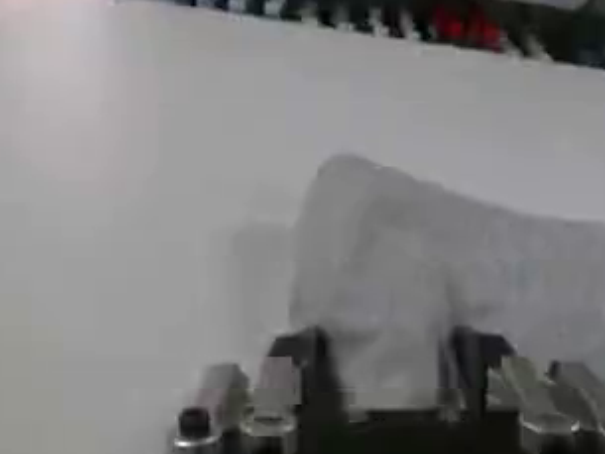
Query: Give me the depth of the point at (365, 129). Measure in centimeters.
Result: 41.7 cm.
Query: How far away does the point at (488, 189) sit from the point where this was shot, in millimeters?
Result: 372 mm.
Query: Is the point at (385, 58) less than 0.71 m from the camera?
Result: Yes.
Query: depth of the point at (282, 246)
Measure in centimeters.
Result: 30.3 cm.
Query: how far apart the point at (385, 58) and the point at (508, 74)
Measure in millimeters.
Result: 110 mm.
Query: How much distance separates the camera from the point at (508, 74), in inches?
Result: 21.6 in.
